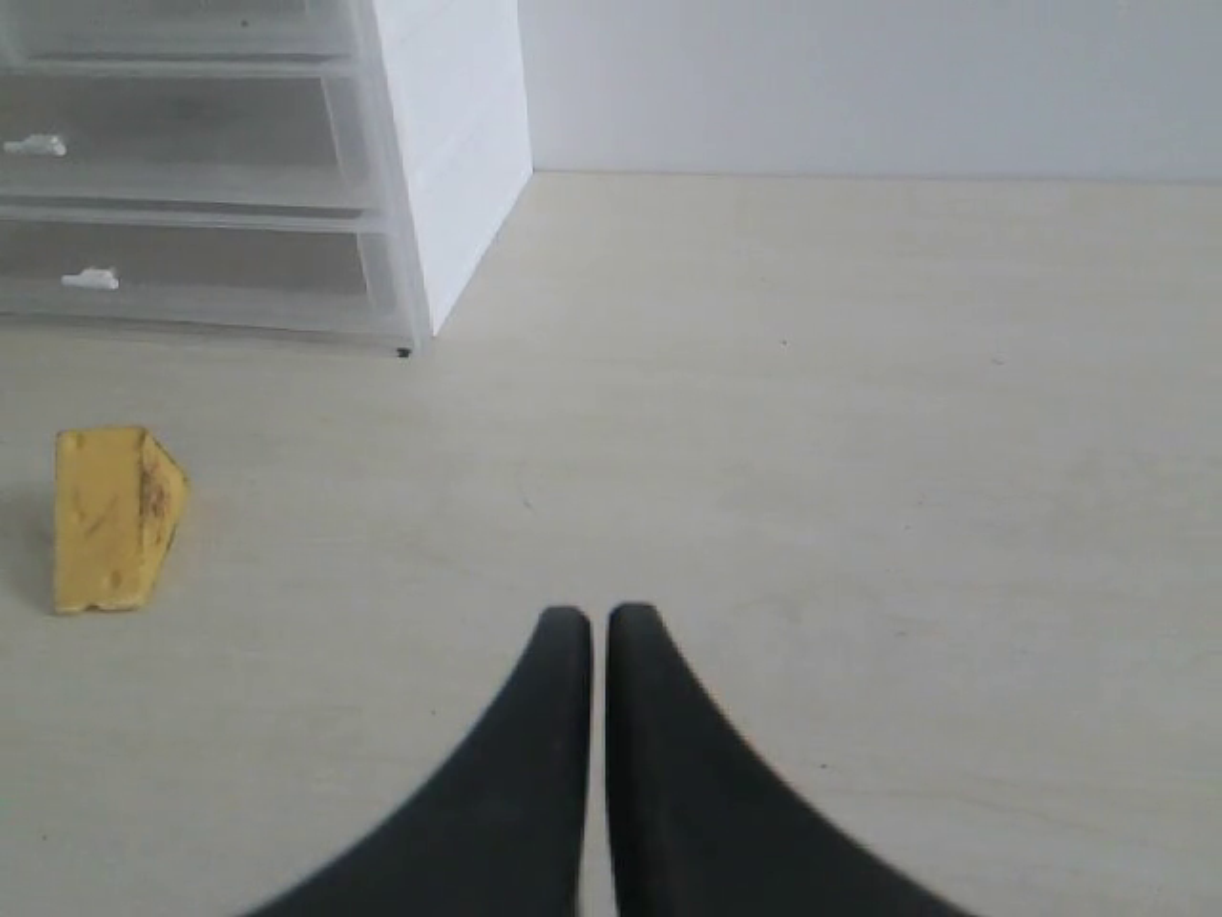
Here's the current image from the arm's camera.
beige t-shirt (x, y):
Not in the image.
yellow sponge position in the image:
[113, 518]
